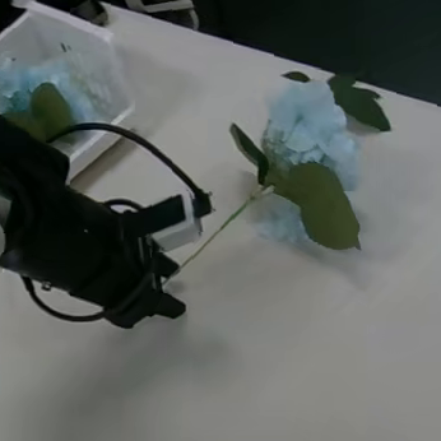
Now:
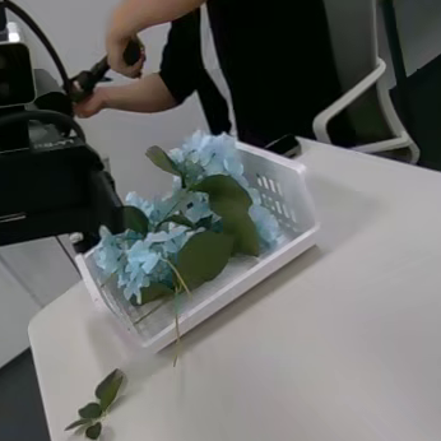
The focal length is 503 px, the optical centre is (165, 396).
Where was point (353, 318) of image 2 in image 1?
hidden
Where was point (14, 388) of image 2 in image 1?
out of view
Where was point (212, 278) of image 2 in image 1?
hidden
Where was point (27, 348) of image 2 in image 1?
out of view
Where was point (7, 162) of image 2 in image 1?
out of view
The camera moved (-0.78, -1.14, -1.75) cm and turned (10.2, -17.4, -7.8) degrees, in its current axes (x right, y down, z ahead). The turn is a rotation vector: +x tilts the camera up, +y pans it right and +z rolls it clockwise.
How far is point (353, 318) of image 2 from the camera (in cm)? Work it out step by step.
Same point in image 1: hidden, so can't triangulate
Depth by eye: about 64.2 cm
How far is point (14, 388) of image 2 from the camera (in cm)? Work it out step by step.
Same point in image 1: out of view, so can't triangulate
Depth by eye: about 254.9 cm
